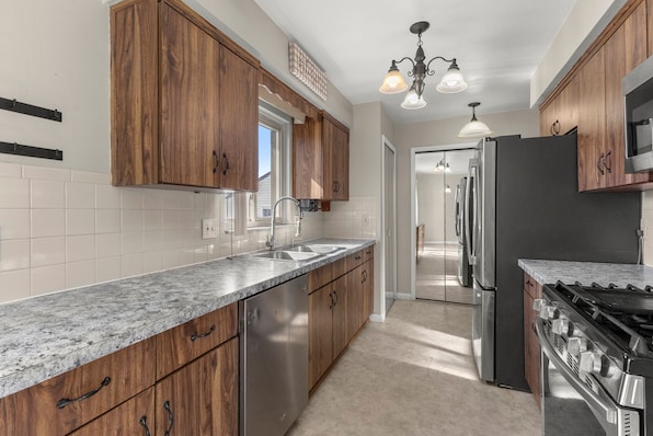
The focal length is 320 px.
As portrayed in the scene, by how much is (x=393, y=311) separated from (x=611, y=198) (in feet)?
8.13

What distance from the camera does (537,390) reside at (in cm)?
199

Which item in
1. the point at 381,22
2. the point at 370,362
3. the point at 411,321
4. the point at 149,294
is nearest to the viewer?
the point at 149,294

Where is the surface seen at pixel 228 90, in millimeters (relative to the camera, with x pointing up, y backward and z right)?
(690, -1695, -532)

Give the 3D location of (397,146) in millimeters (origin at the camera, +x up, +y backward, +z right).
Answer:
(1021, -4534, 997)

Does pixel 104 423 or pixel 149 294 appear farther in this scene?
pixel 149 294

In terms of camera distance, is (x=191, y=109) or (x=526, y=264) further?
(x=526, y=264)

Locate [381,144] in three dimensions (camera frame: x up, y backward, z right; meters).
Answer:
(0.85, -3.65, 0.63)

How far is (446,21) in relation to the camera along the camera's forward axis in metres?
2.16

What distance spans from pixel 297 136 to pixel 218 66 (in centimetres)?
151

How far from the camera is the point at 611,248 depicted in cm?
207

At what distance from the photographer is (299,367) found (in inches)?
71.7

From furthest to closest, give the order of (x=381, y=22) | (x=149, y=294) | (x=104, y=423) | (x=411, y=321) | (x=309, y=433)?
(x=411, y=321) → (x=381, y=22) → (x=309, y=433) → (x=149, y=294) → (x=104, y=423)

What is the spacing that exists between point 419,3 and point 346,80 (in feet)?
3.82

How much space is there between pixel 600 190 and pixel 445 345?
1.80m

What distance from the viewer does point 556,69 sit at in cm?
234

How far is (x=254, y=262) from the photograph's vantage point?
198 cm

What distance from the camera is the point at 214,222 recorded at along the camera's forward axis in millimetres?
1981

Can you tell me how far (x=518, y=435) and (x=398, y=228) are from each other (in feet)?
9.52

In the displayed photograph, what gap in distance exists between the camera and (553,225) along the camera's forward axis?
2.16 m

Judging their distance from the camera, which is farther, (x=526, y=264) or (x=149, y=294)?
(x=526, y=264)

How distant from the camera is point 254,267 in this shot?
1795mm

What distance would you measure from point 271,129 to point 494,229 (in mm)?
2049
